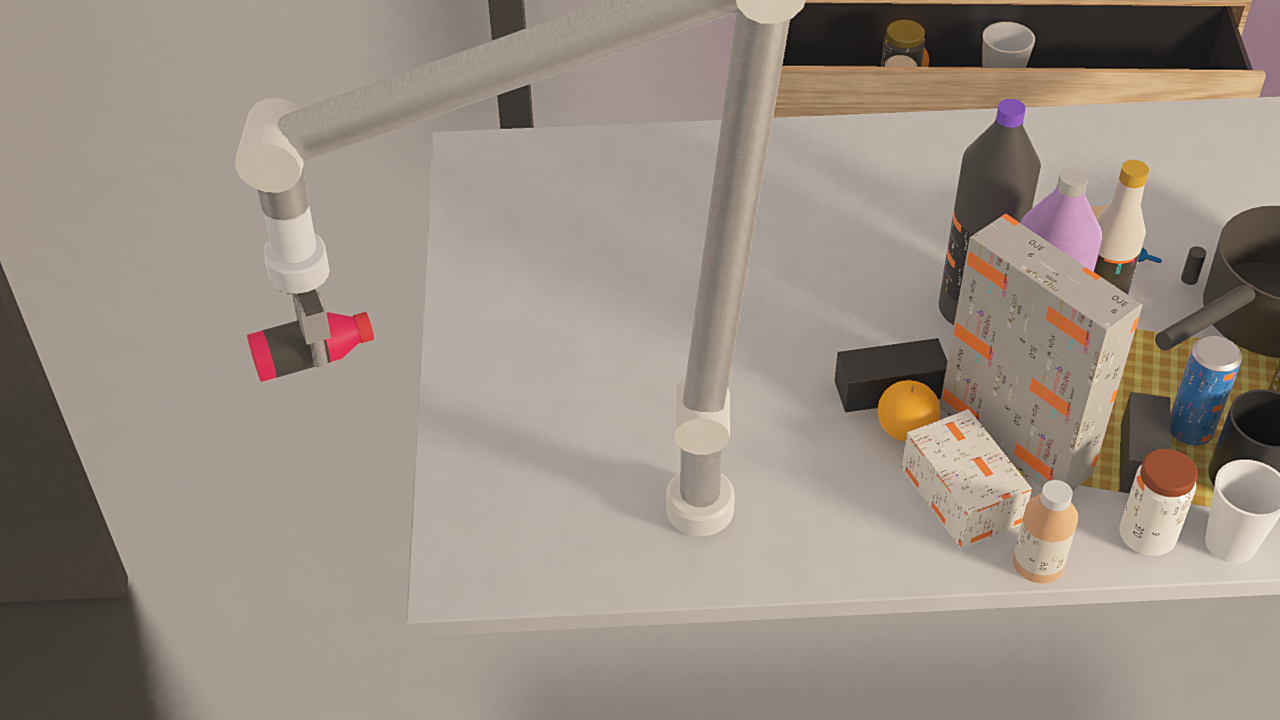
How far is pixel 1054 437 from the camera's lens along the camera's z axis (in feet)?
5.944

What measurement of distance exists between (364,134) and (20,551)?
1.370m

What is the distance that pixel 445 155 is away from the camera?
7.481 feet

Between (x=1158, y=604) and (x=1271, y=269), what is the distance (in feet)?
2.283

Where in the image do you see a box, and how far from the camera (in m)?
(886,370), 1.929 m

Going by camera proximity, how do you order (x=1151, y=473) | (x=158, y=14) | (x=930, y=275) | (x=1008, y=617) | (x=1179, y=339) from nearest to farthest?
(x=1151, y=473) < (x=1179, y=339) < (x=930, y=275) < (x=1008, y=617) < (x=158, y=14)

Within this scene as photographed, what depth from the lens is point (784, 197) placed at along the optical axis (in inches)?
87.12

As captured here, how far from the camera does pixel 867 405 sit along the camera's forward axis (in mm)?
1952

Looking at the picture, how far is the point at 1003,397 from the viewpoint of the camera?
6.063 ft

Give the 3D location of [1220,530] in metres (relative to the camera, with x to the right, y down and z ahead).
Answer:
(0.614, 0.180, 1.773)

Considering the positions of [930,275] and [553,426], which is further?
[930,275]

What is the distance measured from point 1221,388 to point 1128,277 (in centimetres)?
20.3

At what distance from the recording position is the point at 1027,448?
1860 millimetres

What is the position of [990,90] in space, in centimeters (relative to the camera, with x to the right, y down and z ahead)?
(56.7, -43.6, 271.1)

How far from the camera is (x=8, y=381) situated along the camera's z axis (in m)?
2.254

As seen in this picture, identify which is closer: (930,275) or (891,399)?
(891,399)

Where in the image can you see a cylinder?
[1193,265]

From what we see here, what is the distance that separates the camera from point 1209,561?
180.5cm

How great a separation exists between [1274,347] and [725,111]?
0.900 meters
